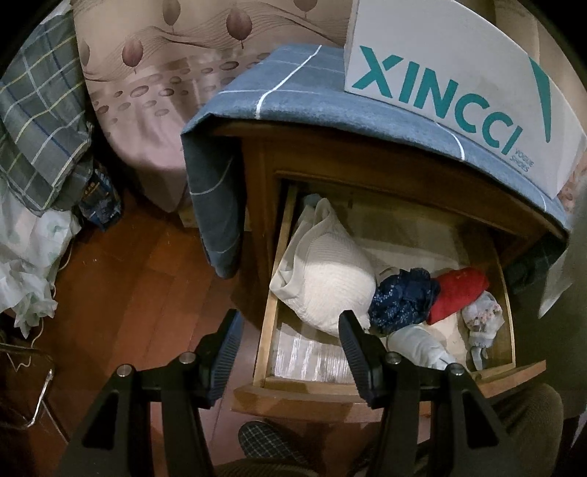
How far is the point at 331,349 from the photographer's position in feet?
0.829

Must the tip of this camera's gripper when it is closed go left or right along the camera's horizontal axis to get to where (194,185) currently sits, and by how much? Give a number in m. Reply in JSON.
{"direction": "left", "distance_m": 0.082}

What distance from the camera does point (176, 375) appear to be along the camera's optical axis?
0.204 ft

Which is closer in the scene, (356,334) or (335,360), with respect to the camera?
(356,334)

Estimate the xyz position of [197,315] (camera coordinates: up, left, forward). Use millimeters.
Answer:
(-159, 231, 517)

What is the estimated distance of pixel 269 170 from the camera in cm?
20.6

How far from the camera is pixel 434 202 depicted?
0.195 metres

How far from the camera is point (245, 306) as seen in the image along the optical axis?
53.9cm

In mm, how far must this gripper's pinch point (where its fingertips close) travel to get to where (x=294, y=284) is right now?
79

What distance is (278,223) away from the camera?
0.960ft

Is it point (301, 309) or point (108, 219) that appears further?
point (108, 219)

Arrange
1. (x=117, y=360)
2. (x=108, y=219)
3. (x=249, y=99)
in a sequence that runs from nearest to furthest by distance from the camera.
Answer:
(x=249, y=99)
(x=117, y=360)
(x=108, y=219)

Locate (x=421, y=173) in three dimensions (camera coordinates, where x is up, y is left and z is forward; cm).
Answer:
(7.1, -11.8, 17.0)

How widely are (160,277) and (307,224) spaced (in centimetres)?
50.5

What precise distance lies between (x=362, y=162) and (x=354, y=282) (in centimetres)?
11.9

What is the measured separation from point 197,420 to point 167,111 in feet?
1.960

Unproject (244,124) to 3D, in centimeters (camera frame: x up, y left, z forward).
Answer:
(8.7, 3.1, 13.4)

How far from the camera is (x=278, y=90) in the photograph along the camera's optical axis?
121 millimetres

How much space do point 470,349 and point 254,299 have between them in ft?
1.588

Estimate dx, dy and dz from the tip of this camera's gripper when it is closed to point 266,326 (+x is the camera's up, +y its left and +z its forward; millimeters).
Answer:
(-33, 21, 68)

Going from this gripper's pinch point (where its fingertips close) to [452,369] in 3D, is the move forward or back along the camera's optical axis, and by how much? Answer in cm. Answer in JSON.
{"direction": "back", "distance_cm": 7.2}

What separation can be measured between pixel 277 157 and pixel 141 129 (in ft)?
1.589

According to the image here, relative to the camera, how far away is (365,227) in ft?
1.127

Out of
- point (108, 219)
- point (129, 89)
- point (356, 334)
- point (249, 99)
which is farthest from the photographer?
point (108, 219)

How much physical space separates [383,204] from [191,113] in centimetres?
47.5

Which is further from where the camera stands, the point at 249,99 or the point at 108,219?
the point at 108,219

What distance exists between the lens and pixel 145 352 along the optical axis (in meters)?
0.452
